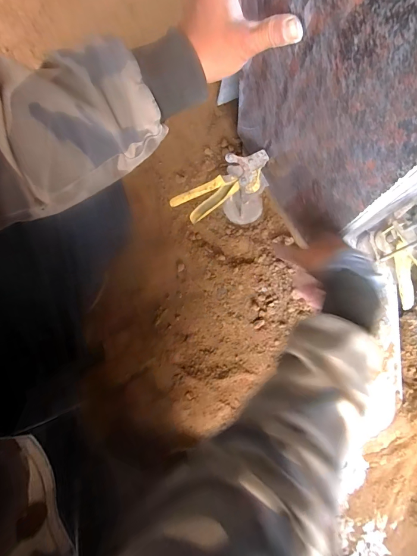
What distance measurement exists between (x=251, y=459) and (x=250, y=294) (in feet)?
1.373

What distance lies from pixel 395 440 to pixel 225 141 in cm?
64.7

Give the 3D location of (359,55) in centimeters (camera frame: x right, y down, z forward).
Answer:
(11.5, -17.0, 22.3)

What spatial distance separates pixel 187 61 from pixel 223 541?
0.344 meters

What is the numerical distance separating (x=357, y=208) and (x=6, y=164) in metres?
0.330

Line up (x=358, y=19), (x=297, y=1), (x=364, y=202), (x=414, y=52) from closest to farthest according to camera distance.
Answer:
1. (x=414, y=52)
2. (x=358, y=19)
3. (x=297, y=1)
4. (x=364, y=202)

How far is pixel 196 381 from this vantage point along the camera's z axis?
65.6 centimetres

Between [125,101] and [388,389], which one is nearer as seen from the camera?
[125,101]

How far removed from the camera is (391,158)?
0.251 meters

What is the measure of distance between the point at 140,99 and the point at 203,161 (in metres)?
0.430

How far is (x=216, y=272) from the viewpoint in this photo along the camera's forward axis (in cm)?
66.8

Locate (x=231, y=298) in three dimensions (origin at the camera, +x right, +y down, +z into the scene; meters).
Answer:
(0.050, 0.034, 0.662)

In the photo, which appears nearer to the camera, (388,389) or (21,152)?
(21,152)

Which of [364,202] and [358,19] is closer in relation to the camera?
[358,19]

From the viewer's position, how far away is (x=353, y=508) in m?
0.563

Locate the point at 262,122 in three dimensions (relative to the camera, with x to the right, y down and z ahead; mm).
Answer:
(84, -239, 472)

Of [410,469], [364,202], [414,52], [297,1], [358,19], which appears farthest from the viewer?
[410,469]

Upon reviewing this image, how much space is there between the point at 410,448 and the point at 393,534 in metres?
0.128

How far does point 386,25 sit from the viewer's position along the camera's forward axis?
18.9 cm

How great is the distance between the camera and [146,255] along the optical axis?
0.688 m

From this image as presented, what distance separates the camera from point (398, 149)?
0.239 meters

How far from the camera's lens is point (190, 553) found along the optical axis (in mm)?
194

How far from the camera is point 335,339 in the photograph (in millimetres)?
293
